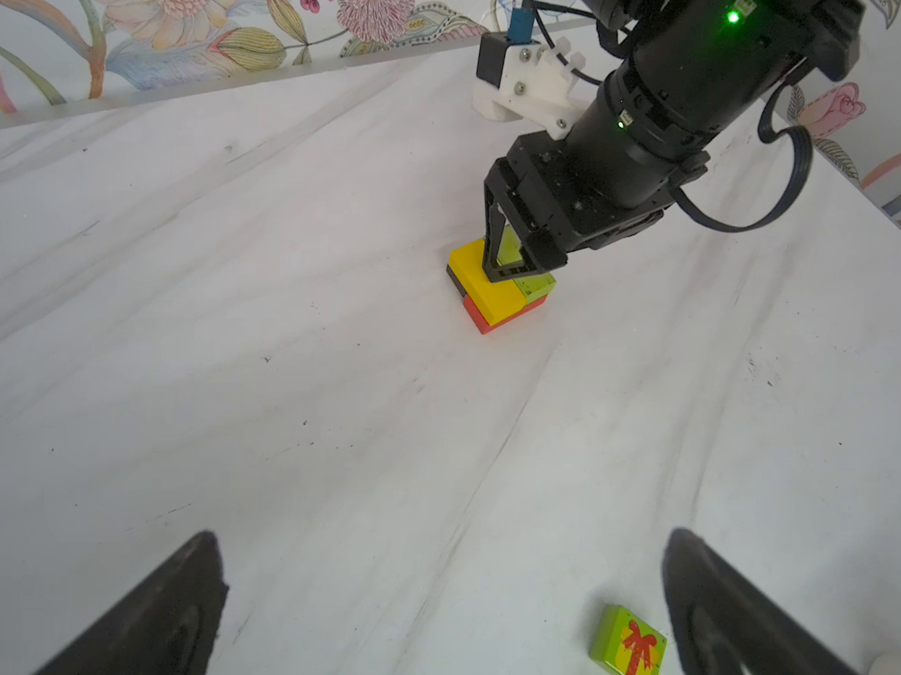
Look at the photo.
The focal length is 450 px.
Measuring sideways from the green gift cube seen at column 627, row 651, which edge of the frame, left or right, could a ruler reach only in the longest distance?
Answer: Left.
On which side of the yellow block seen at column 497, row 297, left or right as the camera sees it, should a brace go so it doesn't tip when the gripper pushes it sideways?
Answer: Right.
